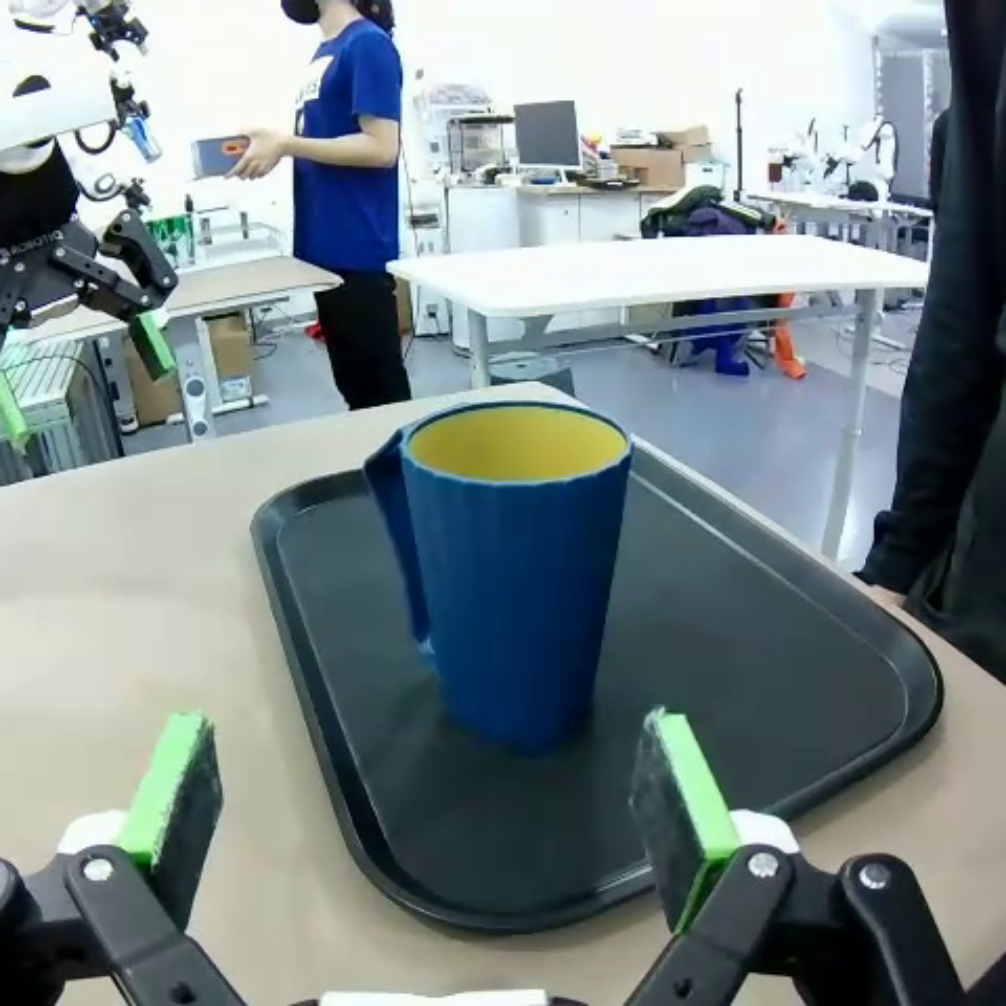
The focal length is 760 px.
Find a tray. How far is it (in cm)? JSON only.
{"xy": [799, 694], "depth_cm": 29.5}
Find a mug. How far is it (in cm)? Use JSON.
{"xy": [510, 569], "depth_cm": 25.0}
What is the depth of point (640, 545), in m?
0.414
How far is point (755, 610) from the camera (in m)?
0.351
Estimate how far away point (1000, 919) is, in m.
0.179
